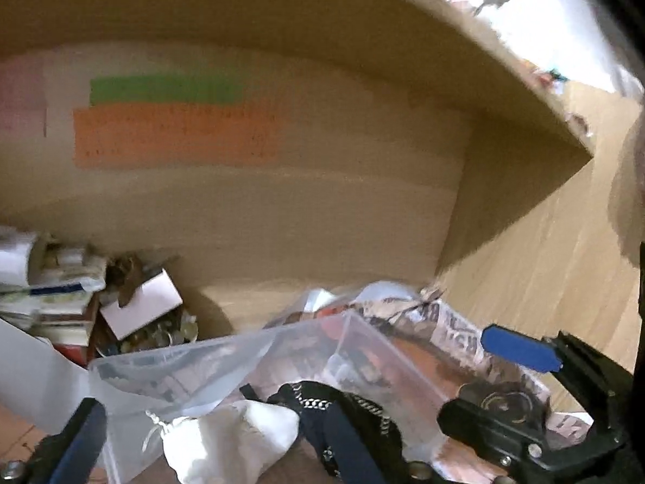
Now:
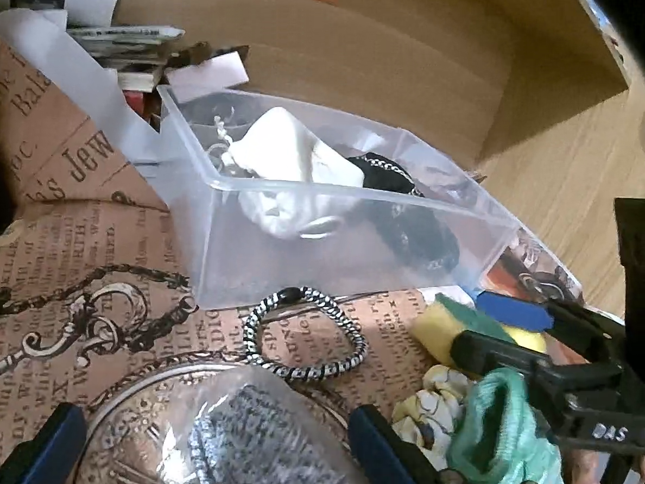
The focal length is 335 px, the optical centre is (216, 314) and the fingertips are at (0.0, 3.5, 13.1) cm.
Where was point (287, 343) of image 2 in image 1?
out of view
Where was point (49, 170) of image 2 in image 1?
[16, 453]
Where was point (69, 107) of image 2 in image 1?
[13, 416]
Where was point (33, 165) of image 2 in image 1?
[1, 447]
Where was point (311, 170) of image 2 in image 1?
[238, 448]
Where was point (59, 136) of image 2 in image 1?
[15, 433]
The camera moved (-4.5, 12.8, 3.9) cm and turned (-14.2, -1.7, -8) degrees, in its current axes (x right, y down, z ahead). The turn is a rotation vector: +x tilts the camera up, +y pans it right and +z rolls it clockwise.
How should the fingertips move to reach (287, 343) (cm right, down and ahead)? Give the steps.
Match in image 1: out of view, so can't triangulate
Estimated depth ≈ 16.5 cm
Right of the camera = (x − centre x) × depth / focal length = (287 − 216) × 16.5 / 335 = 3.5 cm
Down from the camera = (y − centre y) × depth / focal length = (343 − 314) × 16.5 / 335 = 1.4 cm
From the fingertips = (right, down, depth) − fingertips = (3.5, 1.4, 16.5) − (0.0, 3.5, 13.1) = (3.5, -2.1, 3.4) cm
Would closing now pinch that exact spot? no
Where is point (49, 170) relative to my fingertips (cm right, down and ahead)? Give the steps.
Match in image 1: (16, 453)
Lens distortion: too large to triangulate
Estimated depth ≈ 19.0 cm
Right of the camera ≈ -11.2 cm
Down from the camera ≈ -9.7 cm
From the fingertips = (right, down, depth) − fingertips = (-11.2, -9.7, 19.0) − (0.0, 3.5, 13.1) = (-11.2, -13.2, 5.9) cm
Would closing now pinch that exact spot? no
